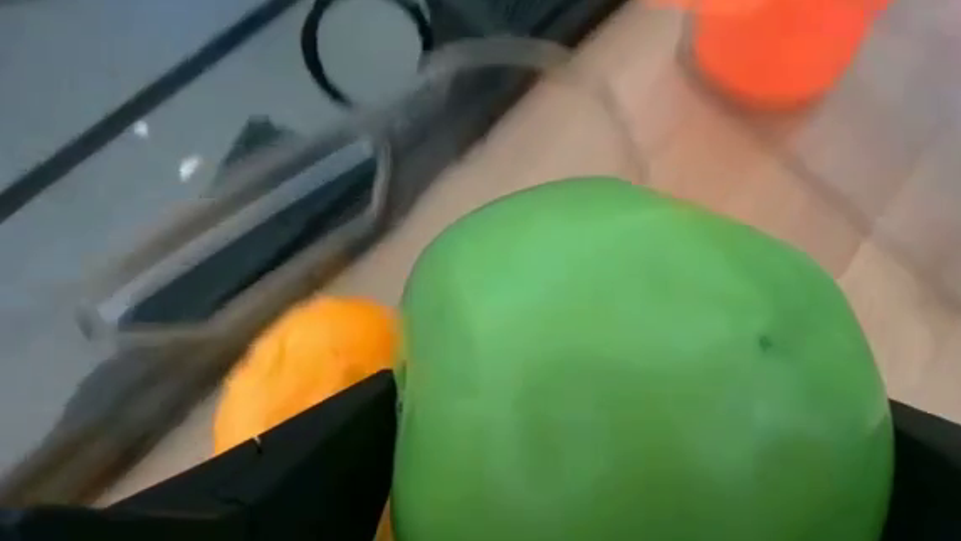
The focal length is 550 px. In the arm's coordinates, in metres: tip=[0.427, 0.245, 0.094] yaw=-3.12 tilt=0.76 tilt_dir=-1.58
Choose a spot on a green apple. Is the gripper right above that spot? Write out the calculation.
Green apple: at (639, 387)
Going straight down, the gripper lands at: (592, 386)
Offset right in the image ≈ 0.000 m
Offset up in the image ≈ -0.010 m
Image right, in the arm's axes = (cos(yaw), sin(yaw)) = (cos(-3.12), sin(-3.12)) = (-1.000, -0.022)
Image up, in the arm's axes = (-sin(yaw), cos(yaw)) = (0.022, -1.000)
Move = offset right × image right + offset up × image up = 0.000 × (-1.000, -0.022) + (-0.010) × (0.022, -1.000) = (0.000, 0.010) m
New position = tip + move = (0.427, 0.245) + (0.000, 0.010) = (0.427, 0.255) m
Distance to move = √(0.000² + 0.010²) = 0.010 m
Lined up (within 0.02 m)? 0.010 < 0.02, so yes
